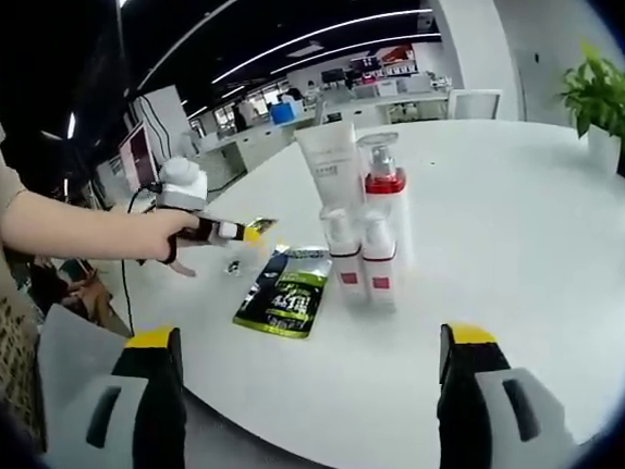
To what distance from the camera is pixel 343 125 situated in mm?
195

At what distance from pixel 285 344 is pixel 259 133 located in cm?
290.0

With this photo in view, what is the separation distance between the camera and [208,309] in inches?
12.52

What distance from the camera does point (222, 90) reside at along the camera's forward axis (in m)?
4.49

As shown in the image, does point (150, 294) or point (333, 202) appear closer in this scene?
point (333, 202)

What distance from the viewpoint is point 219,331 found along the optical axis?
0.906 ft

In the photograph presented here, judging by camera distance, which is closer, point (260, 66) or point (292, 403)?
point (292, 403)

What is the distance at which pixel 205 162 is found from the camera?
340.4 cm

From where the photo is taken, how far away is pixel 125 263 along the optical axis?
586 millimetres

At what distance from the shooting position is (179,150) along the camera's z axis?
3.51 meters

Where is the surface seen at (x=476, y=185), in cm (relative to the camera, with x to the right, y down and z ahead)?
(32.9, -9.5, 36.6)

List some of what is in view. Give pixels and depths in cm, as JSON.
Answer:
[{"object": "red-collared pump bottle", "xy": [384, 189], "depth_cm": 20.0}, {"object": "white tube", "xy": [332, 165], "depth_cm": 21.9}]

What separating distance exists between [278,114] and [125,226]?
299.3cm

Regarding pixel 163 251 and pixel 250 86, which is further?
pixel 250 86

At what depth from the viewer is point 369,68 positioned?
3751 millimetres

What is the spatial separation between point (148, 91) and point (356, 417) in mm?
5516

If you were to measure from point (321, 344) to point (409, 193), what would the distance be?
332 millimetres

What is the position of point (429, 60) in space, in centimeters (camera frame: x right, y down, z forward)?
(263.1, -384.3, 348.5)
